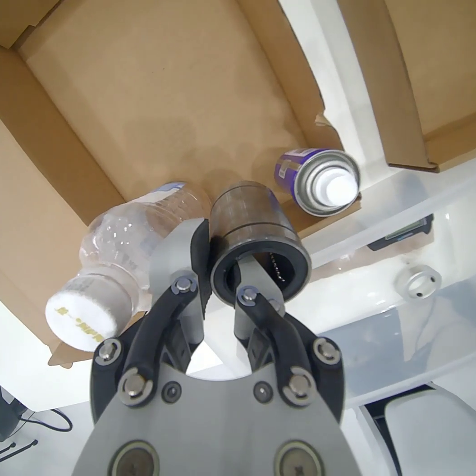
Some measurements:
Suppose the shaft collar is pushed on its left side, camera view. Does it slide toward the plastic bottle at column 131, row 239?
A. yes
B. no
B. no

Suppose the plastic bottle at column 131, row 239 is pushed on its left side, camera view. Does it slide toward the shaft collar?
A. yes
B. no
A. yes

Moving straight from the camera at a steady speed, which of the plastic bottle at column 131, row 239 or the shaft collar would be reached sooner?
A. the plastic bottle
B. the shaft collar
A. the plastic bottle

